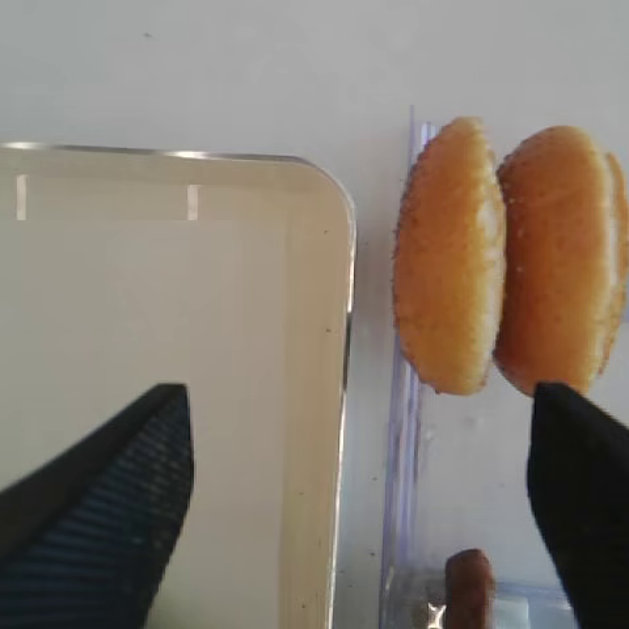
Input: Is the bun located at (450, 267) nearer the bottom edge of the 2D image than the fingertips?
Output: no
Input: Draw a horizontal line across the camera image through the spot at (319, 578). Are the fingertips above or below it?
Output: above
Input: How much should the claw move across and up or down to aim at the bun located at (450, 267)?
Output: 25 mm to the right / 10 mm up
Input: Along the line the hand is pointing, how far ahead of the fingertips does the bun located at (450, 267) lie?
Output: ~62 mm
